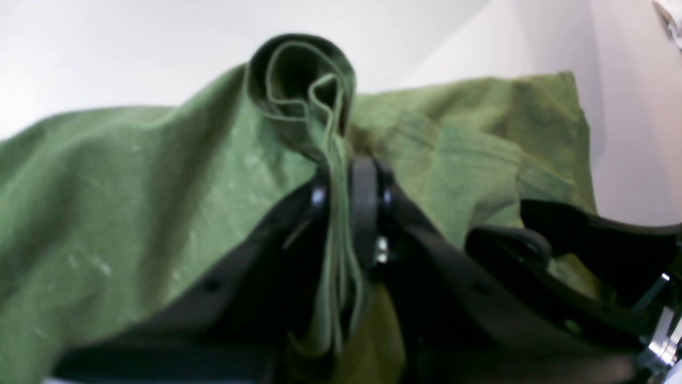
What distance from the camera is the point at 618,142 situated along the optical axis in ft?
0.937

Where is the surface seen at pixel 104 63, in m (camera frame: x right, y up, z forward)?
(-0.126, 0.069, 0.149)

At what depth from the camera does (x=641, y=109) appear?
307 mm

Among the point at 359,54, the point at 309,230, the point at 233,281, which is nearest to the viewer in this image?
the point at 233,281

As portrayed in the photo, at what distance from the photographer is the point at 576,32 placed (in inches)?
11.61

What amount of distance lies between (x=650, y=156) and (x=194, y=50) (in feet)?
1.401

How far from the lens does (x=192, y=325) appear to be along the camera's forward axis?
0.052 m

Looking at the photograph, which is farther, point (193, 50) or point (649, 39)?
point (649, 39)

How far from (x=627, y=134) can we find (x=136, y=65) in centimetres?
42.3

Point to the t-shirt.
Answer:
(134, 176)

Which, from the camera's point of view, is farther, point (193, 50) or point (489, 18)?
point (489, 18)

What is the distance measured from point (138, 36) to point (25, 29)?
49mm

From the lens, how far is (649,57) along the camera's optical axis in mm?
330

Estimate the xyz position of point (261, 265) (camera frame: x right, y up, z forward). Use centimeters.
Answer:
(-2.0, -1.7, 6.9)

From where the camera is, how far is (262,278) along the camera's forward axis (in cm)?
6.7

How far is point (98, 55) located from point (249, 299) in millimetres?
169

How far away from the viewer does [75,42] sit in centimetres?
14.6

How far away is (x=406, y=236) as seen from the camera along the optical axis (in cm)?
8.3
